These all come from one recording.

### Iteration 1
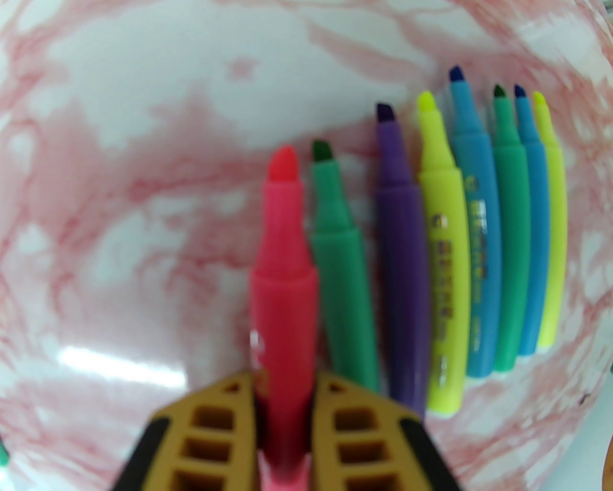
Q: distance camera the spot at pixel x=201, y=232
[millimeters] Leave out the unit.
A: 93
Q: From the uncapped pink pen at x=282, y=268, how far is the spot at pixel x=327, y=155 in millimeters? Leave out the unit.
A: 37
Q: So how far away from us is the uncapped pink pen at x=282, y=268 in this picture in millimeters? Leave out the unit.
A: 68

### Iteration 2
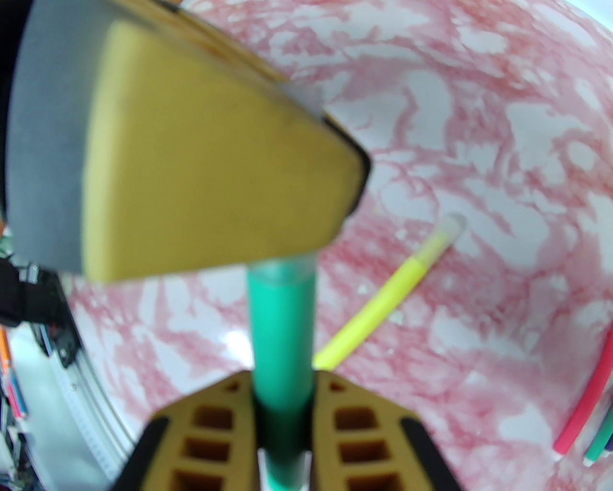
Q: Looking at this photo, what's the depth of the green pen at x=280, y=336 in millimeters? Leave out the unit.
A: 66
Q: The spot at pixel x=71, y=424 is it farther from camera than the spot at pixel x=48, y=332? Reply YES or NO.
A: NO
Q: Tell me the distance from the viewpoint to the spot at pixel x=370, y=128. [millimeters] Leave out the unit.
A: 233
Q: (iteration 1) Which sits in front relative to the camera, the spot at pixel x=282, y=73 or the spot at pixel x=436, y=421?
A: spot at pixel x=282, y=73
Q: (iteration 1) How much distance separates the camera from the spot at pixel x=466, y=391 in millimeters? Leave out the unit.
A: 115

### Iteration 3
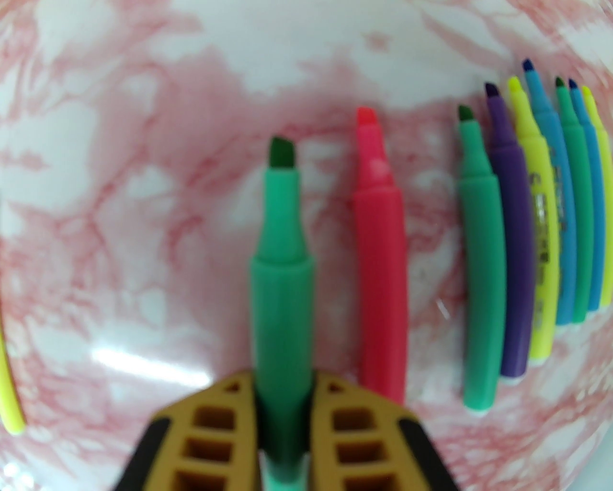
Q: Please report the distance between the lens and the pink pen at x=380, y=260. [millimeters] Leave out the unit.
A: 90
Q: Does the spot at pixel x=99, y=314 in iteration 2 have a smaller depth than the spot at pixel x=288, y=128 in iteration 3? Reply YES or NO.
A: NO

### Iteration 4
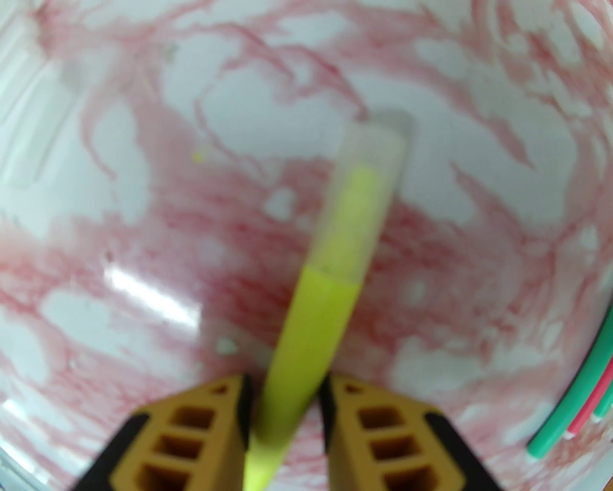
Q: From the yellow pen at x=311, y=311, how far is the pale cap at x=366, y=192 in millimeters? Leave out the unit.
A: 33
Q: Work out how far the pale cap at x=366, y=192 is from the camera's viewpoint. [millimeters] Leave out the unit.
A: 79
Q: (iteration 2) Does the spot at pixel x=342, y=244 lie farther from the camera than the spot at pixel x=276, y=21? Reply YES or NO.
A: NO

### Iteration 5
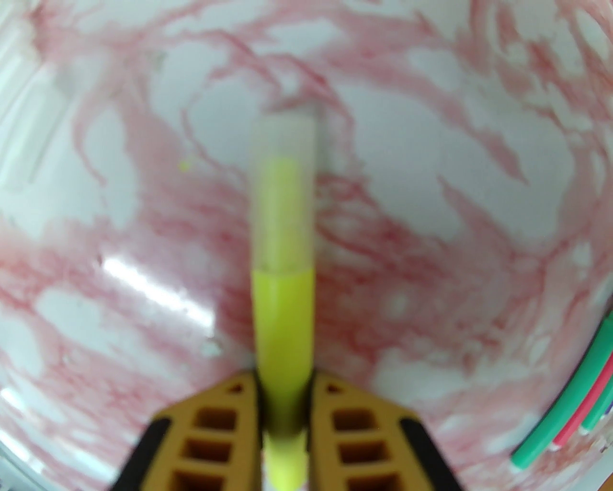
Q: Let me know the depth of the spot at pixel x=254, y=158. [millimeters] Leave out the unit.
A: 79
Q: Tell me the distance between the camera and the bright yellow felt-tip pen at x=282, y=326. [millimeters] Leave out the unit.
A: 74
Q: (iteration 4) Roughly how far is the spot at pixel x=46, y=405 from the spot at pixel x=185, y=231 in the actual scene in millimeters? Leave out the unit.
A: 133

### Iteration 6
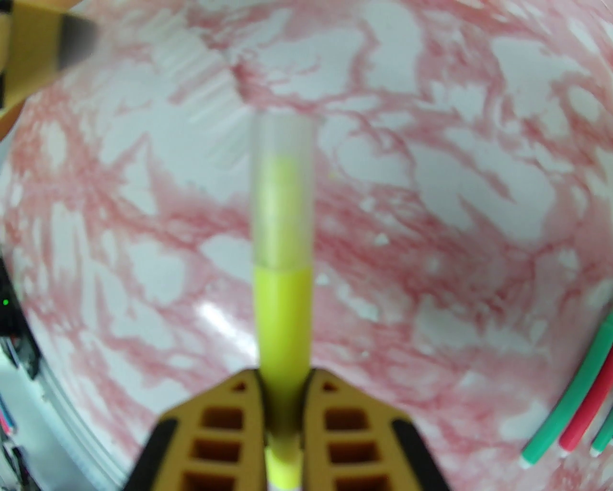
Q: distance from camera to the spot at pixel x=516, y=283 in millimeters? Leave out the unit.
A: 129
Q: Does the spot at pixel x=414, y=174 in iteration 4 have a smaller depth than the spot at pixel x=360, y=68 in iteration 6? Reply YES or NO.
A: YES
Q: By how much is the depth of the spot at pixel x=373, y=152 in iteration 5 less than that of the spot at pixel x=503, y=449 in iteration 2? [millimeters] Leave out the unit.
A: 53
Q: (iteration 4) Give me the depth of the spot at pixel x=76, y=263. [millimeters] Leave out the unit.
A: 88
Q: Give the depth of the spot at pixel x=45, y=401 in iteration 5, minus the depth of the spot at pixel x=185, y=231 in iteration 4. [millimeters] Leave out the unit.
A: 24
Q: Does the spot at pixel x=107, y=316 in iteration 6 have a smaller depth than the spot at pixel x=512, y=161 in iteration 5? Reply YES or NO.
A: NO
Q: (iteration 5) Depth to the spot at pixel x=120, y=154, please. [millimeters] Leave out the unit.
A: 81
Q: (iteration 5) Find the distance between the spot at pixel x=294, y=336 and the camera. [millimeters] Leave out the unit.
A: 75
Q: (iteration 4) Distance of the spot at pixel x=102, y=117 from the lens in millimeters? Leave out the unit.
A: 78
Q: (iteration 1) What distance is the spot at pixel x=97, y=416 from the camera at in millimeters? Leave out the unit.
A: 95
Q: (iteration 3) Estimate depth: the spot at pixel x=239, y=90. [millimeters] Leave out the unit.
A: 96
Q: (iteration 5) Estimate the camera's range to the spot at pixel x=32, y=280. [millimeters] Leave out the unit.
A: 92
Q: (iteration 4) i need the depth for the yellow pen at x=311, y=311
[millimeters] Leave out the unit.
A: 76
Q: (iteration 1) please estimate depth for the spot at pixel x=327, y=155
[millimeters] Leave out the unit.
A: 87
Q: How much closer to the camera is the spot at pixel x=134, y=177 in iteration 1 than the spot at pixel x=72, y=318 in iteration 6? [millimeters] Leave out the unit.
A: 154
